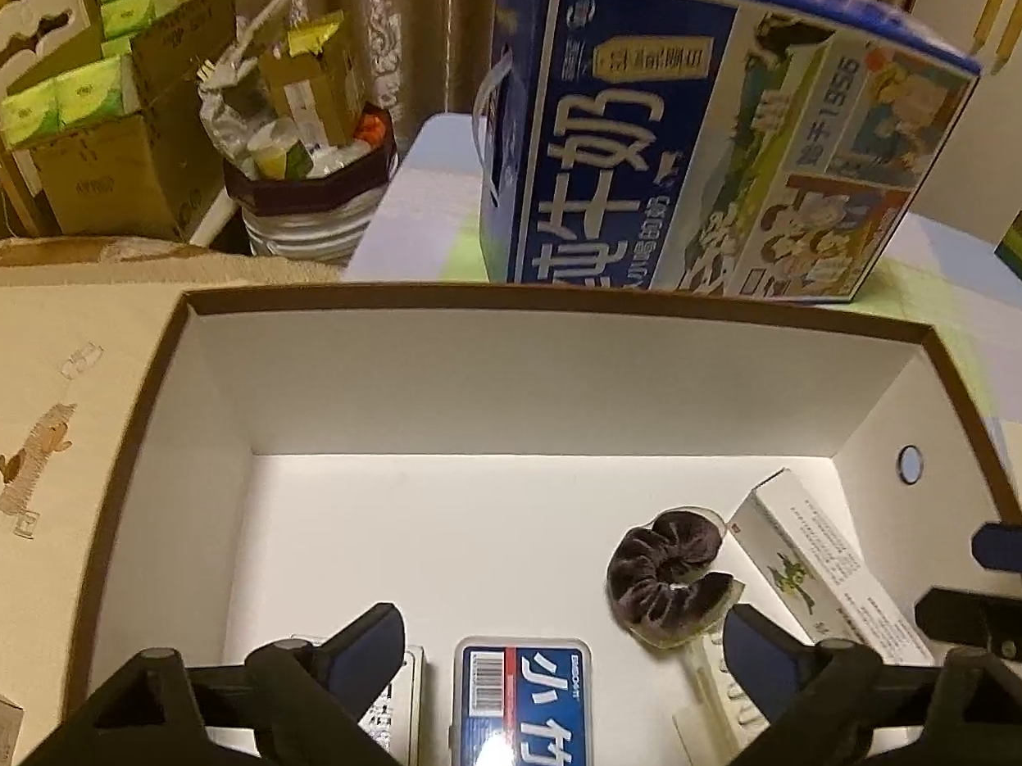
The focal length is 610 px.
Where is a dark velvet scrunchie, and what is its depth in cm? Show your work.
Pixel: (667, 577)
Endpoints: (607, 599), (711, 567)
Apparent size = sqrt((711 - 607)^2 + (599 - 567)^2) = 109 px
True size ≈ 5.0 cm
Distance from the camera = focal length * true size / apparent size = 610 * 5.0 / 109 = 28.0 cm
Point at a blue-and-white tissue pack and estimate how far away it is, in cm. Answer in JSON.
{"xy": [521, 708], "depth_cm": 22.3}
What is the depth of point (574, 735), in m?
0.220
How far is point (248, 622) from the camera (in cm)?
25.4
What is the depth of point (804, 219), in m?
0.351
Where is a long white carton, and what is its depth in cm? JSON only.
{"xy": [823, 577], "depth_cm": 26.4}
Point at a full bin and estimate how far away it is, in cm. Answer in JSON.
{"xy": [302, 159], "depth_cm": 80.9}
